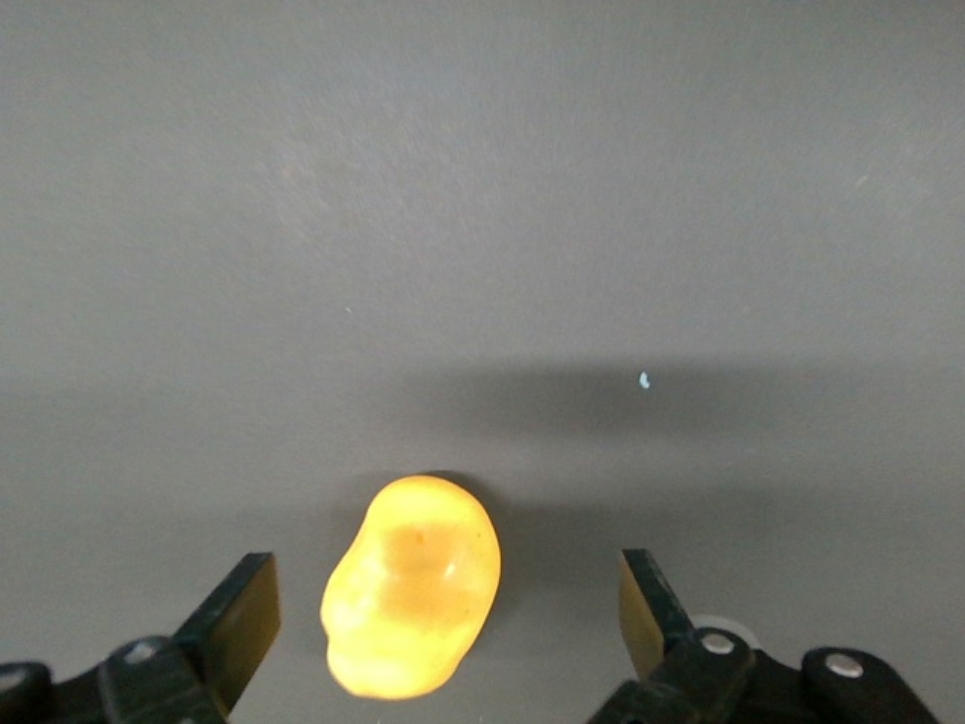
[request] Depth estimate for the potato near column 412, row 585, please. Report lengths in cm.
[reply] 22.0
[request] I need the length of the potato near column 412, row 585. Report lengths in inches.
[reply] 3.6
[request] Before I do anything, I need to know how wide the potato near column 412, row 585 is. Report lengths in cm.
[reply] 6.1
